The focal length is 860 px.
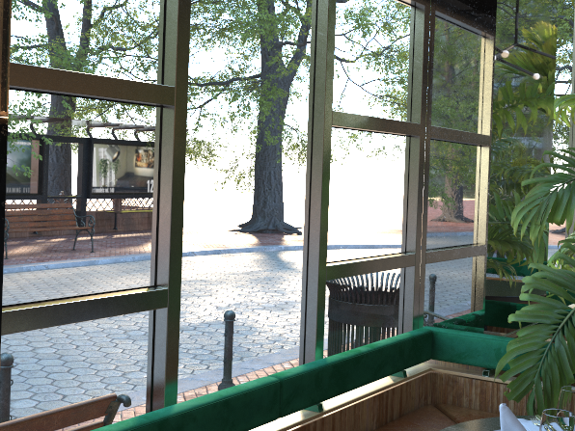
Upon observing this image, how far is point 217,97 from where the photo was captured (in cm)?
325

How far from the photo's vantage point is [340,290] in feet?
13.4

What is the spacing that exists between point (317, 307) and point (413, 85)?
1.45 m

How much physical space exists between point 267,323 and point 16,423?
125 cm

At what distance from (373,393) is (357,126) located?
1252mm

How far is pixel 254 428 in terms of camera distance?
3238mm

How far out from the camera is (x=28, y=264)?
259 centimetres

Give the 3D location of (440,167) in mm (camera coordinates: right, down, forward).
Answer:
(824, -260, 4575)

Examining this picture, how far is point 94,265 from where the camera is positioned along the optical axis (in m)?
2.80

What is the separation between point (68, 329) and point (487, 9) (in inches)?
110

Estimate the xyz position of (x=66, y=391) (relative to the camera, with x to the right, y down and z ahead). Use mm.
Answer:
(-690, 551, 2744)

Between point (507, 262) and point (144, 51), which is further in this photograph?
point (507, 262)

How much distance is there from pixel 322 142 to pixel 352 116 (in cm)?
28

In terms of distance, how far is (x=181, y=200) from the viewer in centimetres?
304

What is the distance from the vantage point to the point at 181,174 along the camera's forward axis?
3.03m

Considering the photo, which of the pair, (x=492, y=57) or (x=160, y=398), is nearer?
(x=160, y=398)

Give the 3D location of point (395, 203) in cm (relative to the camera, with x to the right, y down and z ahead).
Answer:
(57, -6, 449)

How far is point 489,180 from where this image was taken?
4.42 meters

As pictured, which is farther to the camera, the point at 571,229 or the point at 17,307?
the point at 571,229

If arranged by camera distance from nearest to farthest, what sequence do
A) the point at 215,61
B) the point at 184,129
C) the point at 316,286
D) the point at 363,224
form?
the point at 184,129, the point at 215,61, the point at 316,286, the point at 363,224

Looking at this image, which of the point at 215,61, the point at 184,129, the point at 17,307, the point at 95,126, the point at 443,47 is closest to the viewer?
the point at 17,307

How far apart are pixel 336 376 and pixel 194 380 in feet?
2.36

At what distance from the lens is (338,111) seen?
398 centimetres
